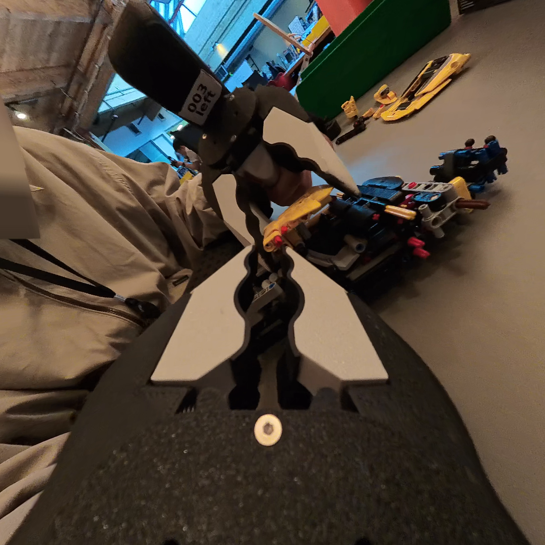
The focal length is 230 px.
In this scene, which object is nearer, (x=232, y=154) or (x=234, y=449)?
(x=234, y=449)

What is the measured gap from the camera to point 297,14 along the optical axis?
4584 millimetres

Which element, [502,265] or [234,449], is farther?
[502,265]

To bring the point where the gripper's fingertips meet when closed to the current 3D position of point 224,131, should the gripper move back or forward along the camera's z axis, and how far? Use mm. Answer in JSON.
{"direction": "forward", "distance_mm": 49}

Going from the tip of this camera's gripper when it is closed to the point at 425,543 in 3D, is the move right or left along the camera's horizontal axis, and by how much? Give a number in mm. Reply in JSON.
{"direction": "right", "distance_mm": 25}

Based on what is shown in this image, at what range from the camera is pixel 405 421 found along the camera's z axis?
55mm

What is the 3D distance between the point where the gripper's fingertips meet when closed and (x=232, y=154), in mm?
106

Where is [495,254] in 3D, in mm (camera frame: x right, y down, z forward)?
(134, -11, 138)

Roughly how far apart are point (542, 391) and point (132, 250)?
0.470m

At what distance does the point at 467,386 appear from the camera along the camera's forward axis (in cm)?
11.1

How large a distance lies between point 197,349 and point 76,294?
1.153 ft

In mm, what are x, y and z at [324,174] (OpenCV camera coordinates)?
(34, -64, 149)

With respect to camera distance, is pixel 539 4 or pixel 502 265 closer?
pixel 502 265

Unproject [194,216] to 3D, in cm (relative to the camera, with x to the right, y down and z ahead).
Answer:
(-14.8, -10.6, 43.2)

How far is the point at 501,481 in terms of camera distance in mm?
88

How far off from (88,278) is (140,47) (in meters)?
0.302

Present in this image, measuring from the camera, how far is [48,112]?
439.9 centimetres

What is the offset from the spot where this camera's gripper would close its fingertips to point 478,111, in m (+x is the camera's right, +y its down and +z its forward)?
(0.202, -0.142, 0.071)

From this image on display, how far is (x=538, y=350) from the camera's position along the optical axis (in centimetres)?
10.3

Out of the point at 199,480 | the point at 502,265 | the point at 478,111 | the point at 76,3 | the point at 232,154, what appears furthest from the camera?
the point at 76,3

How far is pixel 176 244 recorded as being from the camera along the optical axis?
506 mm

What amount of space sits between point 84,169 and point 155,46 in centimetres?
32.1

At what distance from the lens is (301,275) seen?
10.6cm

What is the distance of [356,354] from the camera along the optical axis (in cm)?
7.0

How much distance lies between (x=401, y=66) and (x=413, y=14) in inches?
2.65

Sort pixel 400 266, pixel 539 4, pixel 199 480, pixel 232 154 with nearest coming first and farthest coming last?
pixel 199 480, pixel 400 266, pixel 232 154, pixel 539 4

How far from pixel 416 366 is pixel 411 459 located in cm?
2.8
